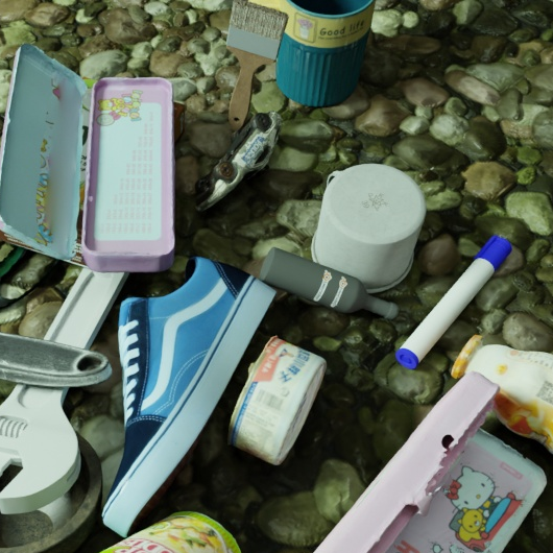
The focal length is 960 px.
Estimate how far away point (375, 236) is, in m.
0.74
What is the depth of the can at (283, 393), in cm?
69.1
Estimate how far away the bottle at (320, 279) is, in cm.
75.8
